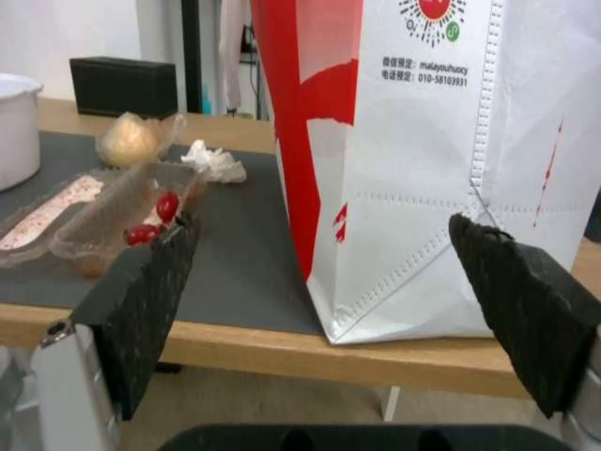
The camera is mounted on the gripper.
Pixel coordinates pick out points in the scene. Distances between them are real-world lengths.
The Euclidean distance from the point at (298, 401) to the point at (35, 117) measures 1052 mm.
In camera coordinates, the point at (306, 388) has a depth of 1226 mm.
Comparing the point at (163, 415) with the point at (231, 146), the nearer to the camera is the point at (231, 146).
The depth of the point at (35, 117) is 426 mm.
The image puts the point at (39, 425) at a depth of 62 mm.
Between the point at (301, 244) and the point at (298, 401), the one that lies farther from the camera is the point at (298, 401).
